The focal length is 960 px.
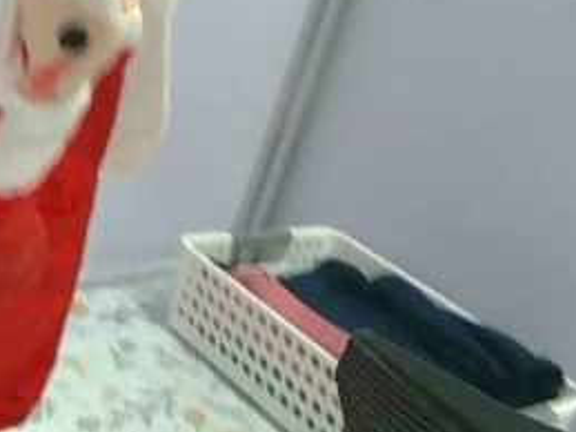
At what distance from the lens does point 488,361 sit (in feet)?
2.707

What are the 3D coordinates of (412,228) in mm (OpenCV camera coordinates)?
(112, 12, 961)

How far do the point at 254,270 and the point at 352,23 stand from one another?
301mm

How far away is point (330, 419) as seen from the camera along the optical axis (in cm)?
73.4

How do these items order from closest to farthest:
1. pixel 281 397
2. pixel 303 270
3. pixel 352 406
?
pixel 352 406 → pixel 281 397 → pixel 303 270

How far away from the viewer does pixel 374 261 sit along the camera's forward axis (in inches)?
37.37

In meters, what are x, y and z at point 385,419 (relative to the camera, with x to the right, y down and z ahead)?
(0.013, 0.028, 0.136)

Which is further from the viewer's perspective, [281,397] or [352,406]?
[281,397]

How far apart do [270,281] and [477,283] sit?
0.211 metres

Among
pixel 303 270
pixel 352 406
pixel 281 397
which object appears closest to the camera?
pixel 352 406

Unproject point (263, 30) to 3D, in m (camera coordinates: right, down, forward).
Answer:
(-0.027, -0.179, 0.941)

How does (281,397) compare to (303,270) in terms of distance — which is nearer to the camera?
(281,397)

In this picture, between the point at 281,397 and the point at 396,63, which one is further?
the point at 396,63

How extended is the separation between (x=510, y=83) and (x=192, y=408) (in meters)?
0.400

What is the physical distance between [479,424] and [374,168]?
0.876m

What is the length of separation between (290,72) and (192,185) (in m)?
0.154

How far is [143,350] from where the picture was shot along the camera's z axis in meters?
0.809

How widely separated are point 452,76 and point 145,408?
1.385ft

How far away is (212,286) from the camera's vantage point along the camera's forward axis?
0.811 m

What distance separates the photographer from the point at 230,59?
92.7 centimetres

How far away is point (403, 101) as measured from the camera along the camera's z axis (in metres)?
0.956

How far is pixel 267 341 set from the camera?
2.519ft

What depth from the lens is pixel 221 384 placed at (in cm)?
80.2
